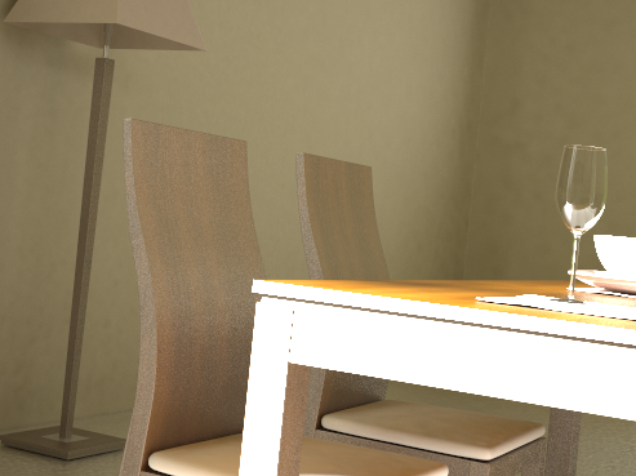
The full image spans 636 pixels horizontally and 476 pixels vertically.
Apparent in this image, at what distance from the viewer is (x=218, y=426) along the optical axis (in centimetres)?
209

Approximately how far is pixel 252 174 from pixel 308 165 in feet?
9.90

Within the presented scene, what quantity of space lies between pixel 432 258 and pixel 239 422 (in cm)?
533

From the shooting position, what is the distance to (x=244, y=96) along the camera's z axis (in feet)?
17.5

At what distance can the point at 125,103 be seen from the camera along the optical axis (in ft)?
15.2

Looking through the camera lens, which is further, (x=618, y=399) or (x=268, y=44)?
(x=268, y=44)

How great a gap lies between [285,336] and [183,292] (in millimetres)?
494

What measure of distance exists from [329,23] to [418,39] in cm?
110

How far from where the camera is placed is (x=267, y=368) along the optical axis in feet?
5.03

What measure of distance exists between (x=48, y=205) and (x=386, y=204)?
111 inches

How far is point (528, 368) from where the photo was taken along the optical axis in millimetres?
1356

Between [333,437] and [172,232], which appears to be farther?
[333,437]

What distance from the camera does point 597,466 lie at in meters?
4.58

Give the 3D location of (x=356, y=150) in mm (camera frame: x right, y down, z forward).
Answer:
(217, -489, 6357)

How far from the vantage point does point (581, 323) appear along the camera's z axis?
1.32 metres

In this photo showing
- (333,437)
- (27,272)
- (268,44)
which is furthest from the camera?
(268,44)

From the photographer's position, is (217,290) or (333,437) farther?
(333,437)

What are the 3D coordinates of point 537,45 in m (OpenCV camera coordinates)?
(1.49, -1.30, 7.66)

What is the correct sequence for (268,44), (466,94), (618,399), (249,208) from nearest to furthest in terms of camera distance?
(618,399)
(249,208)
(268,44)
(466,94)

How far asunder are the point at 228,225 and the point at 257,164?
3362mm

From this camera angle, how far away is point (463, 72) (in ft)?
24.8

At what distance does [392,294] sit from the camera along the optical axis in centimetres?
151

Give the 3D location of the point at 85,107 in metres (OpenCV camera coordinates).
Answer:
(-0.89, -0.50, 4.43)
